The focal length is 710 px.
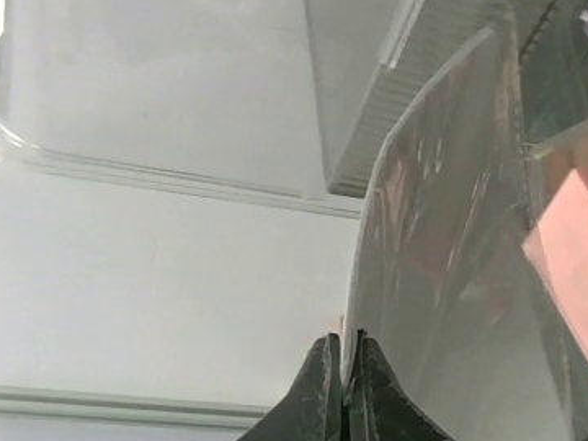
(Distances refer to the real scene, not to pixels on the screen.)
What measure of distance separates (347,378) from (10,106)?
24.4 centimetres

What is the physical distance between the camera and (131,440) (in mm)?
964

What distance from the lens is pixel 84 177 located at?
1.019ft

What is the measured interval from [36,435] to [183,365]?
0.216 m

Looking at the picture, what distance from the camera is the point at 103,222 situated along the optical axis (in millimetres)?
748

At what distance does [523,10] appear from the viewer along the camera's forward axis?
0.788 feet

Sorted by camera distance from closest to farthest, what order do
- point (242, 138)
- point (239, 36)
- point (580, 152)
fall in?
point (580, 152) → point (242, 138) → point (239, 36)

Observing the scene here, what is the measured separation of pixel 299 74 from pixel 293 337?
0.569m

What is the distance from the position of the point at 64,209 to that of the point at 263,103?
1.455 feet

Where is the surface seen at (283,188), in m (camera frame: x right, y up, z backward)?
(-0.004, 0.014, -0.325)

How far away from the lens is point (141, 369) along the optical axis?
0.935 metres

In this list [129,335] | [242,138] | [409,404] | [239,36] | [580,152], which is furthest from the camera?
[129,335]

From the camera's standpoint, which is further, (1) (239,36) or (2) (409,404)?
(1) (239,36)

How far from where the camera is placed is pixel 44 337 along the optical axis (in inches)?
34.59

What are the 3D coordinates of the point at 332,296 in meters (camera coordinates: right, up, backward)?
(0.047, -0.091, -0.835)

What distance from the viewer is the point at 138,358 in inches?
36.17

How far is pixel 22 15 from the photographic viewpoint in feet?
1.106

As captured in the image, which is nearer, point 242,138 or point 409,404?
point 409,404

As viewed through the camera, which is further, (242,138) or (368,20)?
(242,138)

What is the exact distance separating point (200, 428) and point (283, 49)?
735 millimetres

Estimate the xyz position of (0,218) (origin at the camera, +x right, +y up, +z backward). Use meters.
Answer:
(-0.294, 0.001, -0.742)

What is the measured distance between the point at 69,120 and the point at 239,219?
1.420 feet

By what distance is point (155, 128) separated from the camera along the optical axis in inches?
12.85
